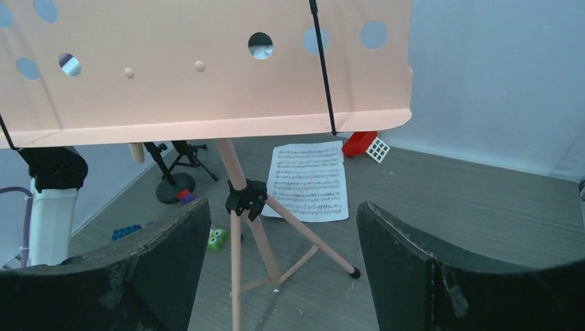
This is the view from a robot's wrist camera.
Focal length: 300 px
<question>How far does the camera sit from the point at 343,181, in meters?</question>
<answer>0.786 m.</answer>
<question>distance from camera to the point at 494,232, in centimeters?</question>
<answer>61.6 cm.</answer>
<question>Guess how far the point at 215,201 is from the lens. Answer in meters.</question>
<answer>0.812 m.</answer>
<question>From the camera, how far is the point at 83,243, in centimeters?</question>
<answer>76.8 cm.</answer>
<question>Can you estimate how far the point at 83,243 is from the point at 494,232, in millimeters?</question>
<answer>975 mm.</answer>
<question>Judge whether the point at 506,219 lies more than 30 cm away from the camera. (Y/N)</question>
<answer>Y.</answer>
